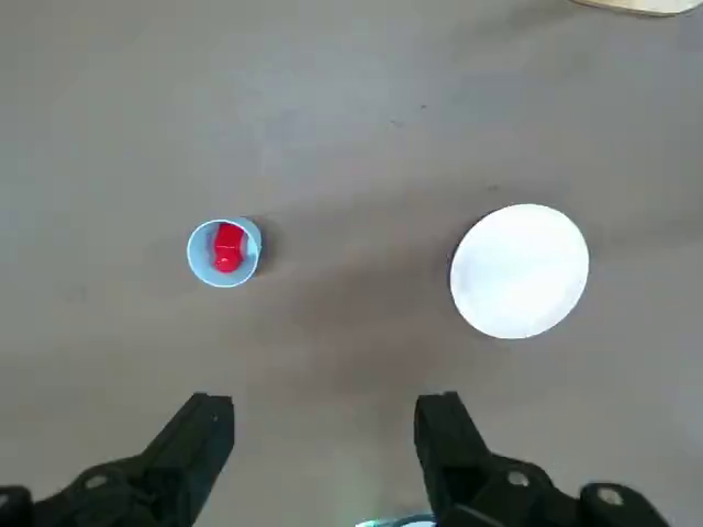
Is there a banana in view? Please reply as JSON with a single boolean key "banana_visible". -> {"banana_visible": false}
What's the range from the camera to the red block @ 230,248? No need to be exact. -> 20 inches
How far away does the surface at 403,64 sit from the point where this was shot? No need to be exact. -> 20 inches
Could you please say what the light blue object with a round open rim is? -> A cup
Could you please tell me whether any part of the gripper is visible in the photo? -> Yes, it is.
